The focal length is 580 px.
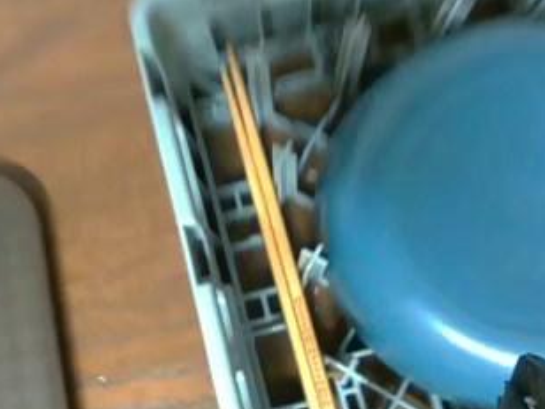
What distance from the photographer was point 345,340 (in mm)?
339

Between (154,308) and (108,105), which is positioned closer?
(154,308)

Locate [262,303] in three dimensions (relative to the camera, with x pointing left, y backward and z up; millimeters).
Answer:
(7, -345, -59)

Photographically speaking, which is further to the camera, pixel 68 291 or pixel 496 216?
pixel 68 291

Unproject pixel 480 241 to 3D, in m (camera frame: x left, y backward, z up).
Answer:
(-0.092, -0.267, -0.016)

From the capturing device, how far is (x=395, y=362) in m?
0.29

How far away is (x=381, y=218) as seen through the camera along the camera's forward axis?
0.901 feet

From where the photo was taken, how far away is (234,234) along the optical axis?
1.188 feet

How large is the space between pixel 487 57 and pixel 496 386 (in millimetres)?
150

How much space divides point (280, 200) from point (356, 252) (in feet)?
0.29

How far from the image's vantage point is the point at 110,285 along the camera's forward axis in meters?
0.37

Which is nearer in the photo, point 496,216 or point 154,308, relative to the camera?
point 496,216

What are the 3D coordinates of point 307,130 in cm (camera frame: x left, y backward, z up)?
(-2.1, -36.1, 4.6)

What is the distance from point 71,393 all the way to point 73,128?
0.18 metres

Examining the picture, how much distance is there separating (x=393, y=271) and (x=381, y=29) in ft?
0.61

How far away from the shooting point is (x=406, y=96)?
28.8 centimetres

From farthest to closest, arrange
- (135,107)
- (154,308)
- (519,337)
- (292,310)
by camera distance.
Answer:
1. (135,107)
2. (154,308)
3. (292,310)
4. (519,337)

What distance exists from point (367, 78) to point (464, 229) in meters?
0.14

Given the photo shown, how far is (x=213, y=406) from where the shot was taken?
1.148 ft

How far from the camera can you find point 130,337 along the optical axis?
1.180ft

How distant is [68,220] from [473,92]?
0.852 feet

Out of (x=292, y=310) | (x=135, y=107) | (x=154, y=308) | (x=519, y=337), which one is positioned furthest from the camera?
(x=135, y=107)

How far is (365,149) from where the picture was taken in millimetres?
286
